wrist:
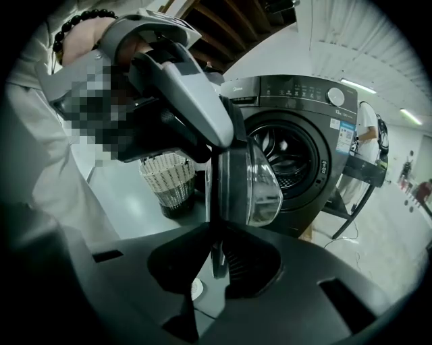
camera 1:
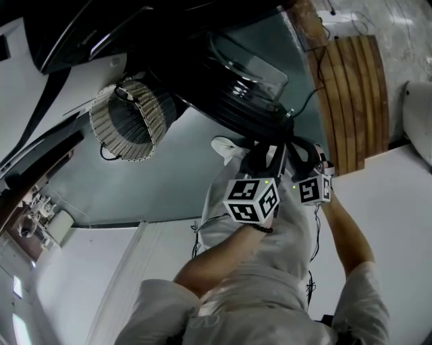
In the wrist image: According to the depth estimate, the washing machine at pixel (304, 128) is 295 mm from the camera.
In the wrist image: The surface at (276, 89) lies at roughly 289 mm from the camera.
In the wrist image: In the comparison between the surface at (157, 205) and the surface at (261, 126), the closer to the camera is the surface at (261, 126).
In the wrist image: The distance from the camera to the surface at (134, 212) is 766 mm.
